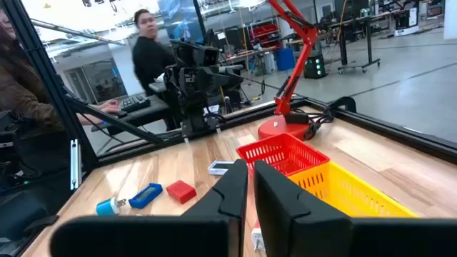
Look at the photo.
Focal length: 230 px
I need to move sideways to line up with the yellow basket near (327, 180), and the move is 13 centimeters to the right.
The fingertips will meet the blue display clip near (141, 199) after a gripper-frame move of 18 centimeters to the left, 23 centimeters down and 28 centimeters forward.
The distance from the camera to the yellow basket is 34 centimeters.
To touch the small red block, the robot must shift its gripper 11 centimeters to the left, 22 centimeters down and 29 centimeters forward.
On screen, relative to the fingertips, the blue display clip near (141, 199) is lower.
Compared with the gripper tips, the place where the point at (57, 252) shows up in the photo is lower.
